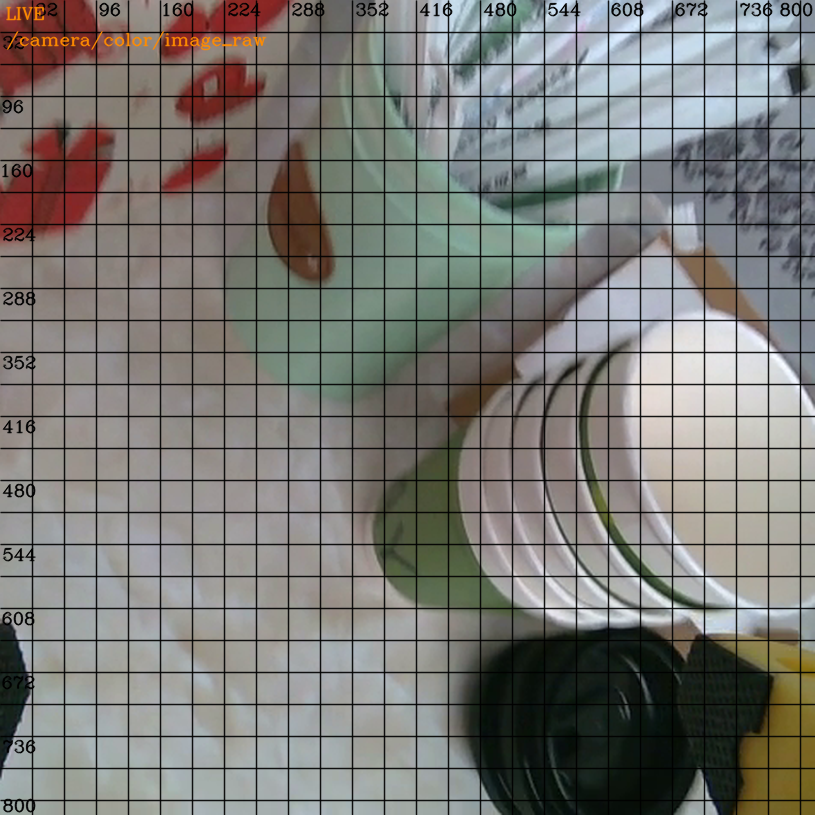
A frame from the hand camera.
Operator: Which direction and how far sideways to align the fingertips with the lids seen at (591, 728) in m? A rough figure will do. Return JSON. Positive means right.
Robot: {"right_m": 0.11}
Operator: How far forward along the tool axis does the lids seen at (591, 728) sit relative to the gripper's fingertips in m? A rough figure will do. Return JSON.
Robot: {"result_m": 0.14}
